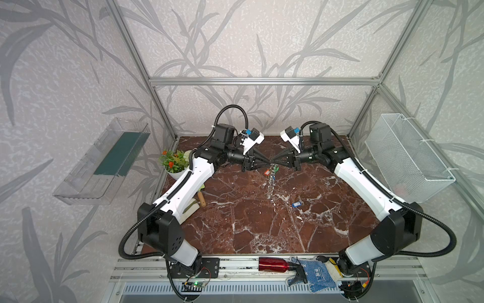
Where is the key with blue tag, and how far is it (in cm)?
(298, 204), 92.7 cm
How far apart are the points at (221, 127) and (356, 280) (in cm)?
78.9
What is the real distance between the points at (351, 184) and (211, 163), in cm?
41.1
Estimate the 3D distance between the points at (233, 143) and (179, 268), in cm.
55.4
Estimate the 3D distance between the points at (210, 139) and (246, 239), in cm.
49.1
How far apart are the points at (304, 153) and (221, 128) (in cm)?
29.9
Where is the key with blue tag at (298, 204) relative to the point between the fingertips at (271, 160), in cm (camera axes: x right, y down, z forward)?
15.6, 22.8, 23.4
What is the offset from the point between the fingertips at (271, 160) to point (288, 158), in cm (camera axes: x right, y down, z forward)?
5.8, -0.8, -2.1
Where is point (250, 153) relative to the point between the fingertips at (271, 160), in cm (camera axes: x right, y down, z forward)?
-7.6, -2.7, -4.6
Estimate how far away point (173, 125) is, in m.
1.21
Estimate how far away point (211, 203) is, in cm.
93.5
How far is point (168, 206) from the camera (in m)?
0.44
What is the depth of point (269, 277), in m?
0.74
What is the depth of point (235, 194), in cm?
96.8
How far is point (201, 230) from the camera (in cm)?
84.9
